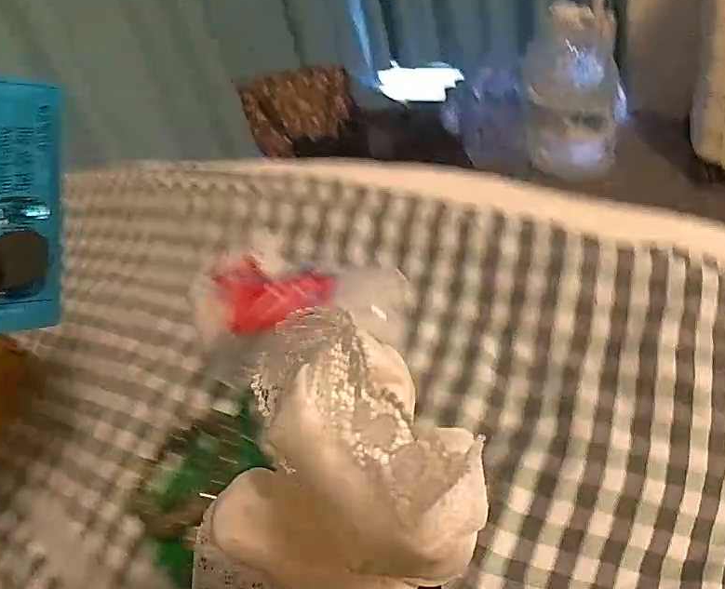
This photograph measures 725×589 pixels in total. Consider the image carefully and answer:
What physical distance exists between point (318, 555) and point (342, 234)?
0.928 ft

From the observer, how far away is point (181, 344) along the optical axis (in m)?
0.340

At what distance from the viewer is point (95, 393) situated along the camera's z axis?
333 mm

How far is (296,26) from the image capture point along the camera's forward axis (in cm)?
169.8

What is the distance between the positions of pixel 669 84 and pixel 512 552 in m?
1.802

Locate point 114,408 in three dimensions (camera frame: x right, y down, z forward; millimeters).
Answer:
(-150, 64, 320)

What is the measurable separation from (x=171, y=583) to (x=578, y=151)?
4.558 feet

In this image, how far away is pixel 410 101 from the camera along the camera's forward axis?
1.789 m

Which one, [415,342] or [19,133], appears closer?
[19,133]

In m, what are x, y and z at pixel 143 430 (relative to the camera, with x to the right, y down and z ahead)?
(-0.125, 0.073, 0.303)

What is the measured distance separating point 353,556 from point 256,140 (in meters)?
1.563

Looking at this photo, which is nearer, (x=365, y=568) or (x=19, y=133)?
(x=365, y=568)

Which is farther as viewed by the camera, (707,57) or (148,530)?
(707,57)

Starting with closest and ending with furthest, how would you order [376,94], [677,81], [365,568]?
[365,568] < [677,81] < [376,94]

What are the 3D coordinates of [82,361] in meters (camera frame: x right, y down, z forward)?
(-0.190, 0.038, 0.356)

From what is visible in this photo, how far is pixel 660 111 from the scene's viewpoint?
5.331 ft

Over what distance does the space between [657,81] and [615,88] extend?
437mm

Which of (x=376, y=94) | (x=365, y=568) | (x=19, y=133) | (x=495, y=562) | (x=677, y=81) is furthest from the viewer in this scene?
(x=376, y=94)

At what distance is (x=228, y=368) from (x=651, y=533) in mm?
214

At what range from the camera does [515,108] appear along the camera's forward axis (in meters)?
1.419

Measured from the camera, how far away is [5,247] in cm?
16.3

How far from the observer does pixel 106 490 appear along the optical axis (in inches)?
11.09

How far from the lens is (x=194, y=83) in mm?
1303
